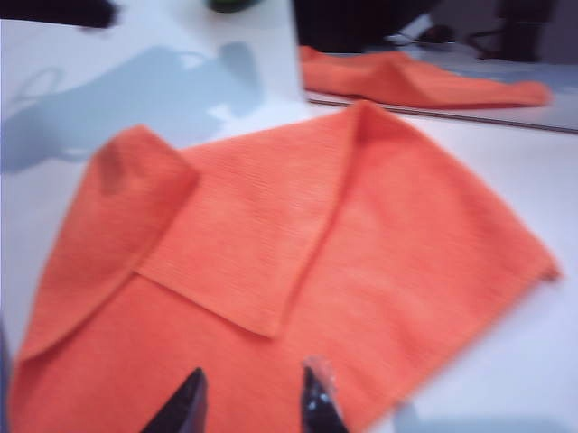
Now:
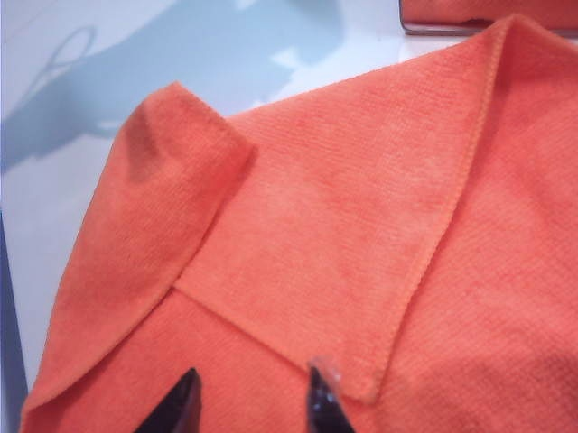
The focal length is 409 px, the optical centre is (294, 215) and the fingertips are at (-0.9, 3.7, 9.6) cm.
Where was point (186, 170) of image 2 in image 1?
[148, 186]
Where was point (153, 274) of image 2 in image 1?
[121, 261]
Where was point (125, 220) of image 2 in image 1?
[100, 221]
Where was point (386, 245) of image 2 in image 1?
[288, 240]
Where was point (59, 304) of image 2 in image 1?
[42, 285]
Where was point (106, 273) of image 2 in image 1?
[82, 261]
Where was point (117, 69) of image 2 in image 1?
[82, 105]
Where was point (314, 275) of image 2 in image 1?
[240, 261]
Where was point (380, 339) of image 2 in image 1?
[282, 298]
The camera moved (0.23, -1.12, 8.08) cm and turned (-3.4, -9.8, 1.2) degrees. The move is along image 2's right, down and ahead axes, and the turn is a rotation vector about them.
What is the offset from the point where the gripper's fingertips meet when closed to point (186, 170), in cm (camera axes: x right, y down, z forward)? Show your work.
Same point in image 1: (148, 186)
Lens distortion: small
Corrected for the turn = (148, 186) rotated by (3.4, 9.8, -1.2) degrees = (222, 165)
Shift in x = 222 - 186 = 36 px
Pixels from centre = 222 - 294 = -72 px
Depth = (focal length · move right - pixels from centre · move ahead) / shift = (409 · 0.23 - (-72) · 8.08) / 36 = (94.07 - (-581.76)) / 36 = 675.83 / 36 = 18.8 cm
Right of the camera = (x - centre x) · depth / focal length = (186 - 294) · 18.8 / 409 = -5.0 cm
Down from the camera = (y - centre y) · depth / focal length = (170 - 215) · 18.8 / 409 = -2.1 cm
Offset = (right, down, depth) - fingertips = (-5.0, -2.1, 18.8) - (-0.9, 3.7, 9.6) = (-4.1, -5.8, 9.2) cm
Between the fingers? no
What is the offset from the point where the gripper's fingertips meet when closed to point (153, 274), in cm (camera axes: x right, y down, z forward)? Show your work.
Same point in image 1: (121, 261)
Lens distortion: small
Corrected for the turn = (121, 261) rotated by (3.4, 9.8, -1.2) degrees = (200, 237)
Shift in x = 200 - 153 = 47 px
Pixels from centre = 200 - 294 = -94 px
Depth = (focal length · move right - pixels from centre · move ahead) / shift = (409 · 0.23 - (-94) · 8.08) / 47 = (94.07 - (-759.52)) / 47 = 853.59 / 47 = 18.2 cm
Right of the camera = (x - centre x) · depth / focal length = (153 - 294) · 18.2 / 409 = -6.3 cm
Down from the camera = (y - centre y) · depth / focal length = (274 - 215) · 18.2 / 409 = 2.6 cm
Offset = (right, down, depth) - fingertips = (-6.3, 2.6, 18.2) - (-0.9, 3.7, 9.6) = (-5.4, -1.1, 8.6) cm
Between the fingers? no
